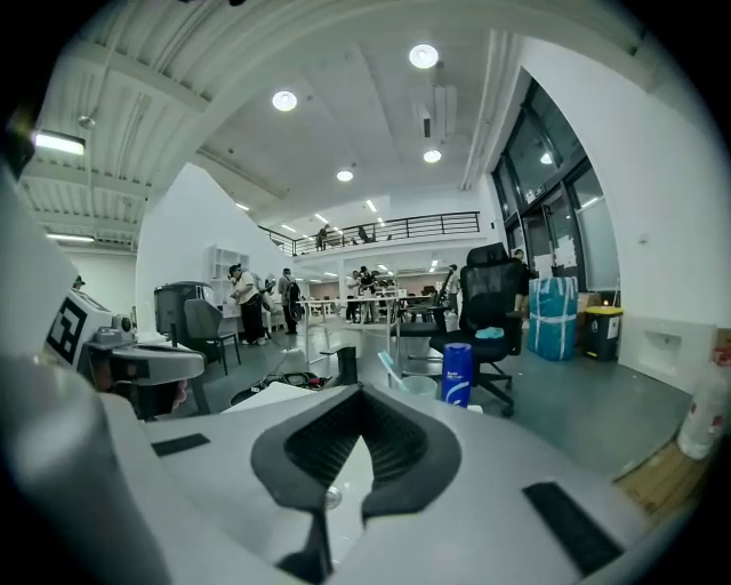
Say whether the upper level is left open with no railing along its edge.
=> No, a dark railing runs along the edge of the upper level.
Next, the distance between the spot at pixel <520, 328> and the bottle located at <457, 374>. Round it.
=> 89 cm
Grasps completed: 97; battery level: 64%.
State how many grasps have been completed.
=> 97 grasps have been completed.
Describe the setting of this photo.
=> It is a large, high-ceilinged indoor workspace with white walls, desks and several people in the background.
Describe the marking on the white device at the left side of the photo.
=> It has a black-and-white square marker with a blocky pattern, like a fiducial tag.
